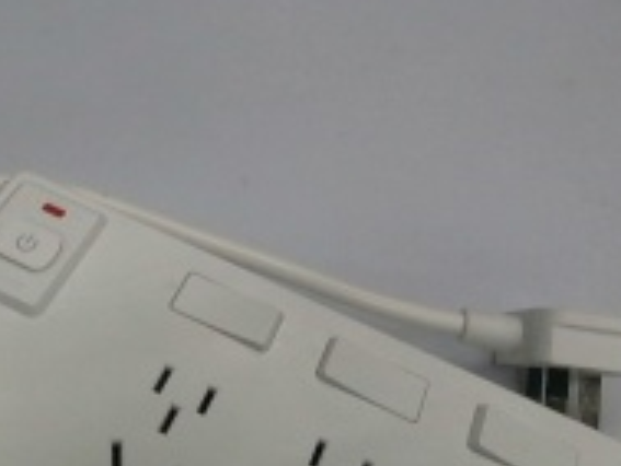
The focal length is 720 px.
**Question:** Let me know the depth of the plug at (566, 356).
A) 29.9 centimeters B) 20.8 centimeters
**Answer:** B)

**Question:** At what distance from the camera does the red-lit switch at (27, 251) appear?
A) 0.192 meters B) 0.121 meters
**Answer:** A)

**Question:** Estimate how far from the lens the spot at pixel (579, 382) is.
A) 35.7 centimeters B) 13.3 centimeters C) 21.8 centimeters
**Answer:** C)

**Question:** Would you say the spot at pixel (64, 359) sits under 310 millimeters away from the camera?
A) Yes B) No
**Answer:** A)

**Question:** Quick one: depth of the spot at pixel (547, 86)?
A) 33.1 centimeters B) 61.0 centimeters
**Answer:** A)

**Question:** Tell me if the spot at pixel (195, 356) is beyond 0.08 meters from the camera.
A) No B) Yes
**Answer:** B)

